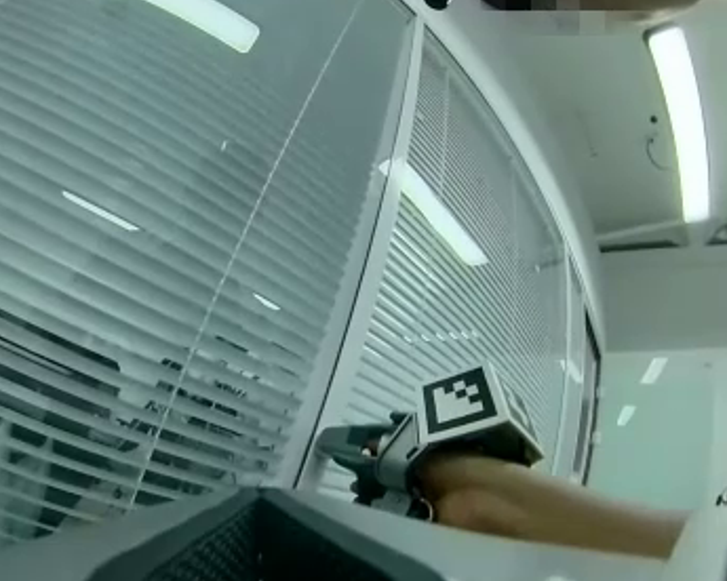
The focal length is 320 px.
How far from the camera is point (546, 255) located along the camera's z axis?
1267 mm

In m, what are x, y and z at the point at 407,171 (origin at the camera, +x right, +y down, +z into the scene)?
(0.089, -0.225, 0.619)

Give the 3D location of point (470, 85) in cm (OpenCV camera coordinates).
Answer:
(40.4, -71.4, 107.6)

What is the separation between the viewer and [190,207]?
29.8 cm

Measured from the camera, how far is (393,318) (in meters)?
0.501

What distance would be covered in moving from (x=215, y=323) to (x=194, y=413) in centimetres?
9.6

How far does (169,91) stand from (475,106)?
1.012 m

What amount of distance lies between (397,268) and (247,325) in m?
0.284

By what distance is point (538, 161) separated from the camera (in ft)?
4.316

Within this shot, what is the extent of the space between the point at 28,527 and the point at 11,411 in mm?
109

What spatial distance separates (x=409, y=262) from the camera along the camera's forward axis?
563 mm

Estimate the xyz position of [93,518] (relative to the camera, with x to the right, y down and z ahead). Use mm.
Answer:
(-227, 203, 167)

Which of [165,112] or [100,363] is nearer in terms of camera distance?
[100,363]

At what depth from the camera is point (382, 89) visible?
2.032ft

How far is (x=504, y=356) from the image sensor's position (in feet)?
2.665

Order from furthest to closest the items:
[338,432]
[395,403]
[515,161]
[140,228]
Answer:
[515,161], [395,403], [338,432], [140,228]

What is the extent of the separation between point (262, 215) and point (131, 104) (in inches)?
7.73

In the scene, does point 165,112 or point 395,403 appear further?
point 395,403

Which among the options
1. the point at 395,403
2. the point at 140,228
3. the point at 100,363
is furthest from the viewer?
the point at 395,403

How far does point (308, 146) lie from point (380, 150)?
162 millimetres

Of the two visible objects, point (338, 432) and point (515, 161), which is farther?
point (515, 161)

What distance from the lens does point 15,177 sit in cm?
17.2

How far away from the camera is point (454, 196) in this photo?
29.09 inches
